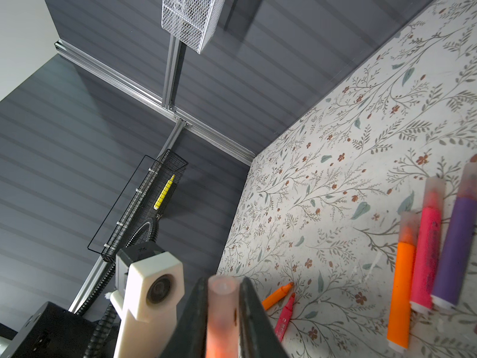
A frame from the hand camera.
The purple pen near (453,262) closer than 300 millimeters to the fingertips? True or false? true
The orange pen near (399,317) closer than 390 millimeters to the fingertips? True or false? true
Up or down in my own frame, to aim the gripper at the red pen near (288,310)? down
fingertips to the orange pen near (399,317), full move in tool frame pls right by 173 millimeters, then down by 117 millimeters, then forward by 53 millimeters
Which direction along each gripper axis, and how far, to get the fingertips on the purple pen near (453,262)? right by 207 millimeters, then down by 59 millimeters, then forward by 63 millimeters
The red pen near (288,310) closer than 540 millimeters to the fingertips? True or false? true
